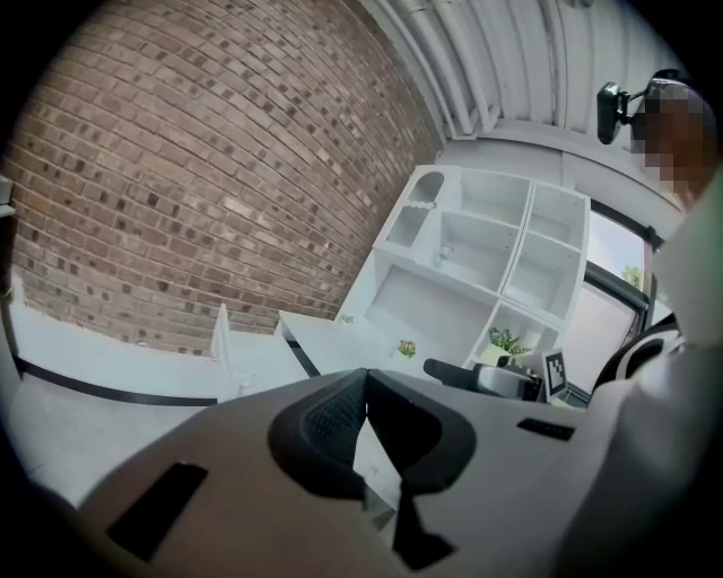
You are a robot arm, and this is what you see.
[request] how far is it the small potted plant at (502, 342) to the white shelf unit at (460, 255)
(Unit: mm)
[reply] 520 millimeters
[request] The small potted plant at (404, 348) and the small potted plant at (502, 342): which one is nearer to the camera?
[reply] the small potted plant at (502, 342)
